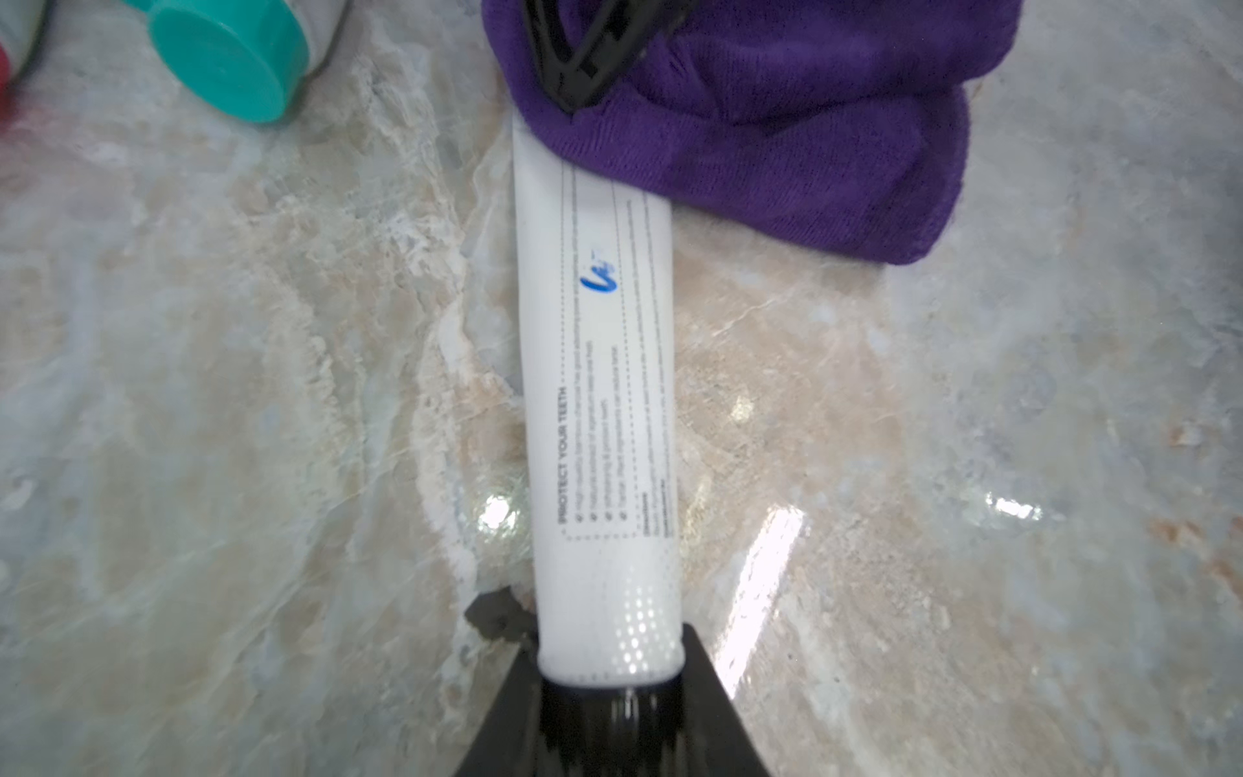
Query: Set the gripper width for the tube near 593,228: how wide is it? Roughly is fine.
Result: I'd put it at 0.03 meters.
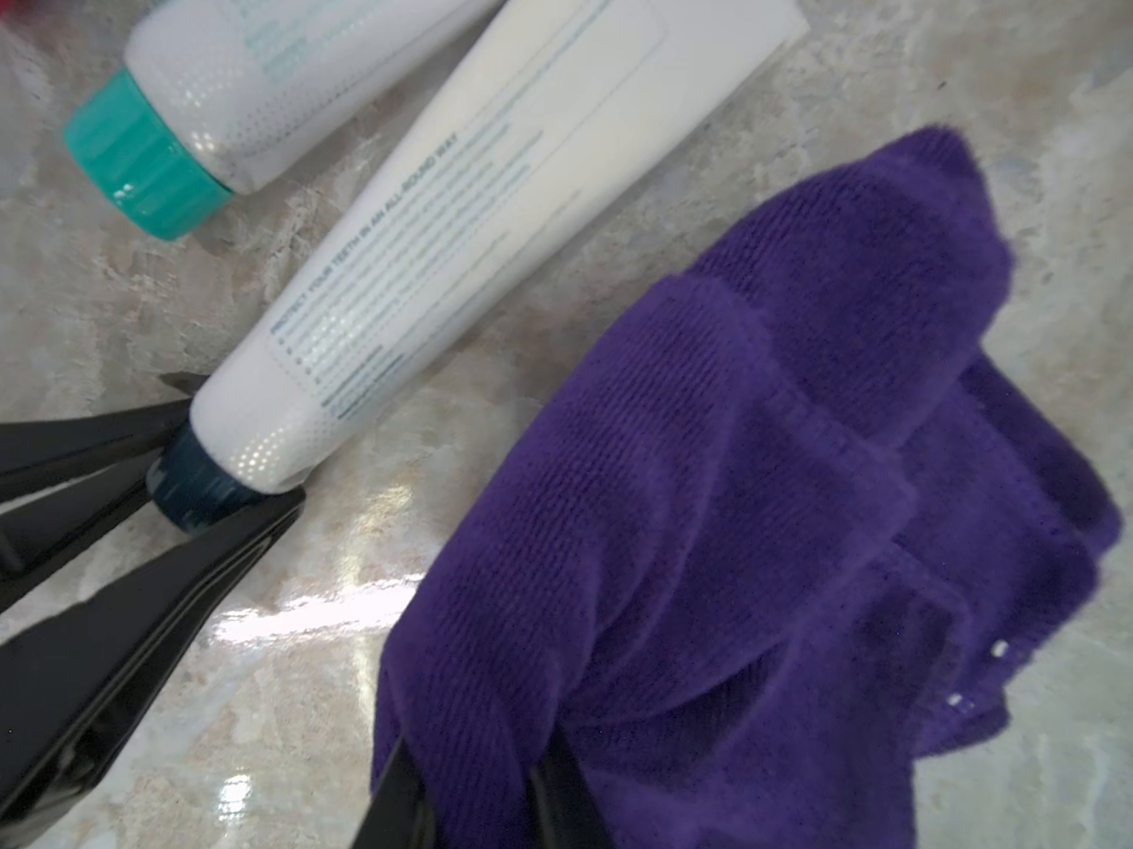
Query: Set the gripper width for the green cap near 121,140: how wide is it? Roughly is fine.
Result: I'd put it at 0.02 meters.
